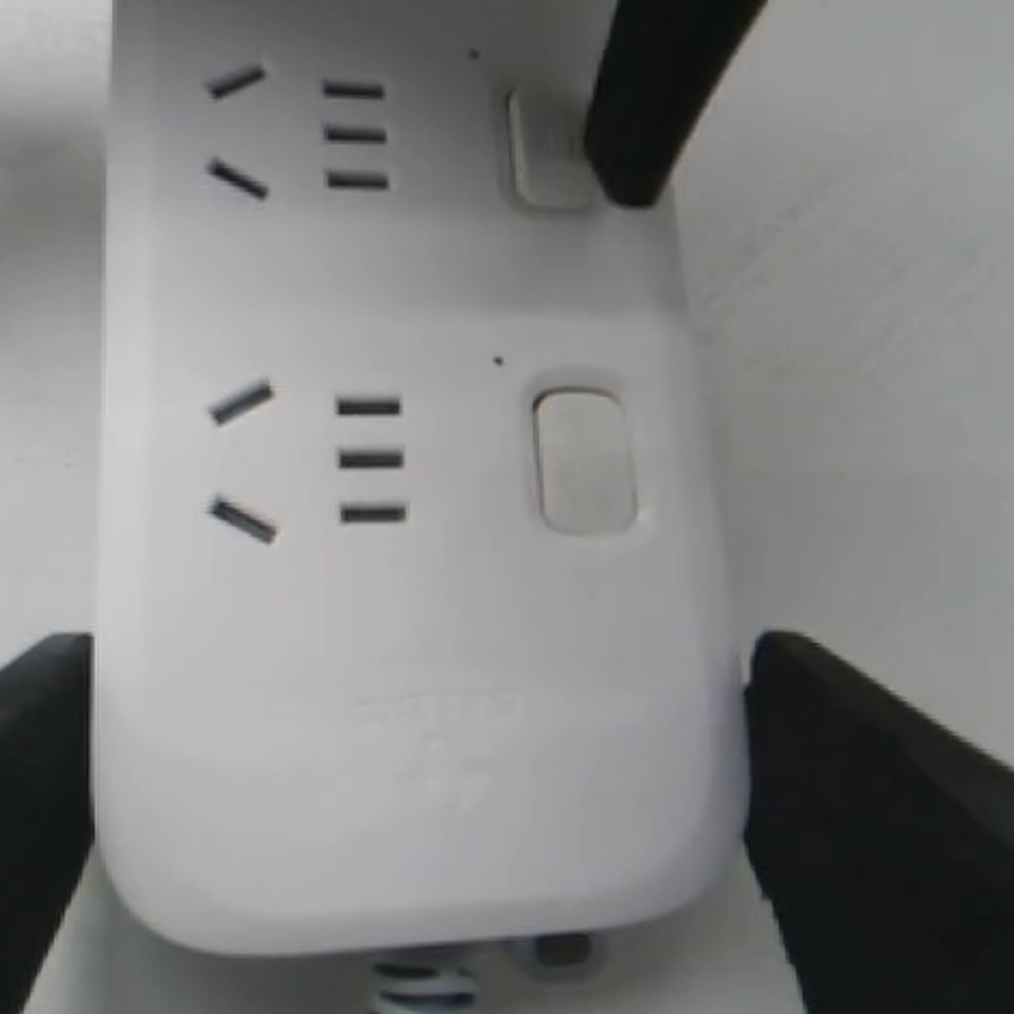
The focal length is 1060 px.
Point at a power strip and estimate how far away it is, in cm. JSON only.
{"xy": [419, 669], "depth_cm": 11.4}
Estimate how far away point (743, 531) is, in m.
0.15
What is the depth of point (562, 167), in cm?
13.7
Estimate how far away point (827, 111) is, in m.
0.18
